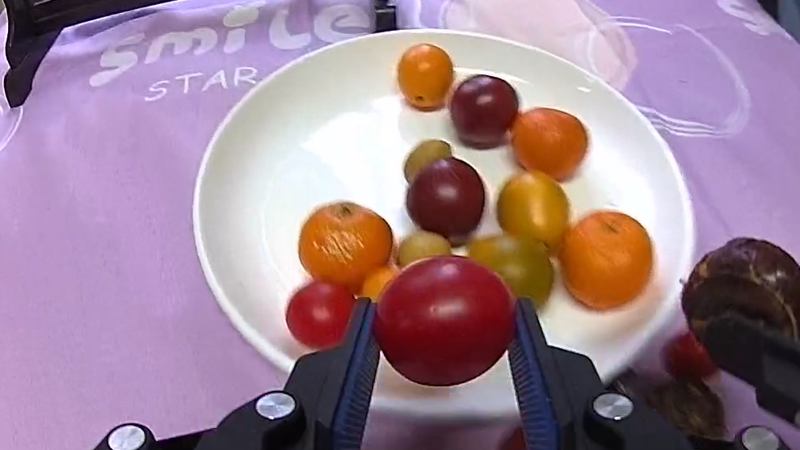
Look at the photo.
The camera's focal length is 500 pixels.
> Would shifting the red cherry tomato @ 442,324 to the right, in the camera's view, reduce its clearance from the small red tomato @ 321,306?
no
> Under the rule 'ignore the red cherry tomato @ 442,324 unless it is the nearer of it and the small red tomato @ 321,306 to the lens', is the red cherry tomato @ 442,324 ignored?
no
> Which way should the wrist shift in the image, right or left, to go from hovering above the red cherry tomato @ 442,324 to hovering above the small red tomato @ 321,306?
left
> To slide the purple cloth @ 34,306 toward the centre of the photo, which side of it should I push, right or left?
left
